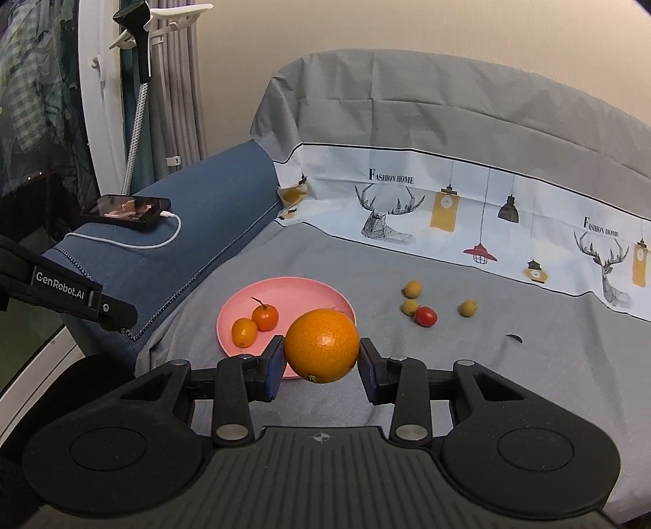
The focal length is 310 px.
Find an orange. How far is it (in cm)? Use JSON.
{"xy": [322, 342], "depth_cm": 12.4}
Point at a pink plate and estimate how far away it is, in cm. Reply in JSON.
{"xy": [295, 296], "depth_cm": 49.1}
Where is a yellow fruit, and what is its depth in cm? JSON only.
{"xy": [412, 289], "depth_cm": 50.5}
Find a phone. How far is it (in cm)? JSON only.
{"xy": [127, 212], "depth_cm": 38.7}
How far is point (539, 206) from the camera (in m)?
0.608
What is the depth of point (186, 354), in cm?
38.5
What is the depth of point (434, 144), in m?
0.646
